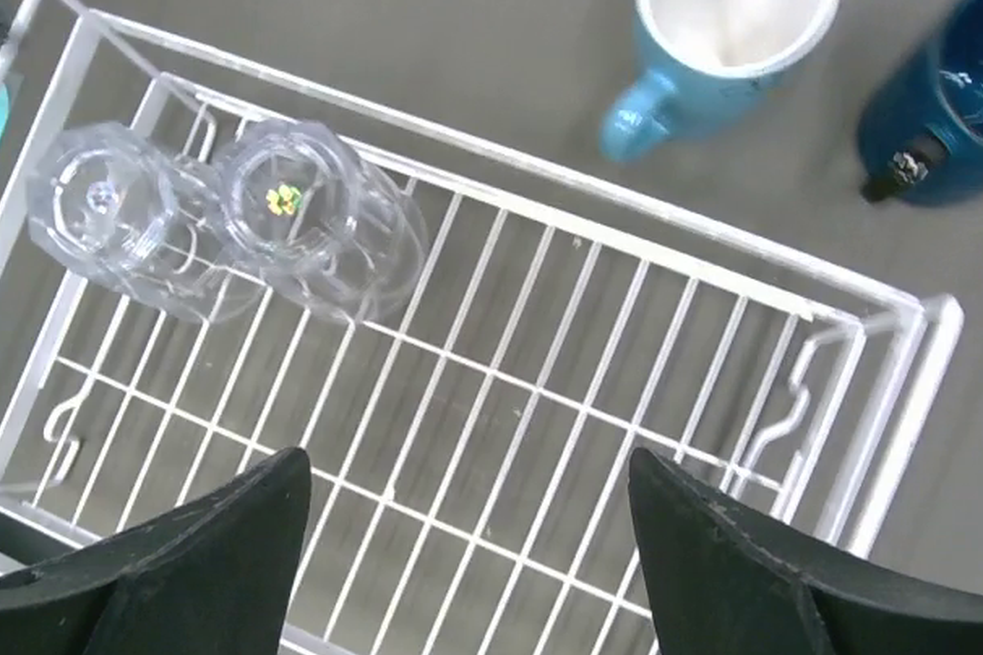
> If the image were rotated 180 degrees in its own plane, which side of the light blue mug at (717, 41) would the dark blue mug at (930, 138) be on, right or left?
left
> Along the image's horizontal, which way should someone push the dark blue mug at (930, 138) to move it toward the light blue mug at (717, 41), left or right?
left
